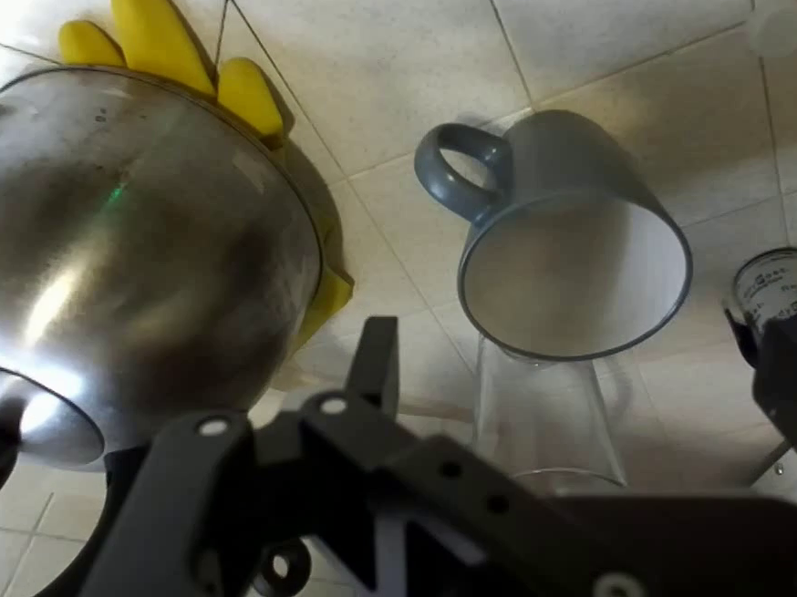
To sit in the horizontal centre of the image, should the mug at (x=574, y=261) move right or left?
Answer:
left
In terms of width, is the mug smaller than 6 centimeters? Answer yes or no.
Answer:
no
Relative to the looped handle at (x=461, y=197), where is the mug at (x=574, y=261) along the camera's left/right, up/down and forward/back axes? Roughly is fine.
Answer:
right: 5 centimeters / down: 3 centimeters / forward: 2 centimeters
